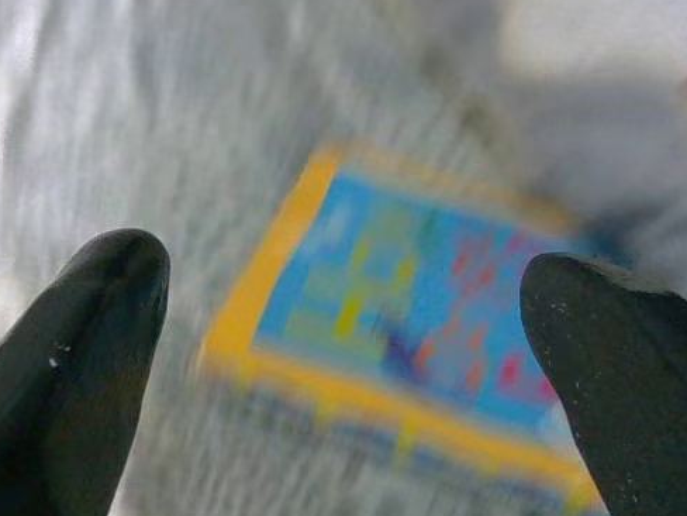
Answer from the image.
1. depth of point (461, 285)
Around 236 millimetres.
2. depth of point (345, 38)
Around 397 millimetres.
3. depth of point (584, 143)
Around 280 millimetres.
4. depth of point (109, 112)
Around 292 millimetres.
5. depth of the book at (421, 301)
Around 227 millimetres.
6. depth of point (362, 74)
Around 364 millimetres.
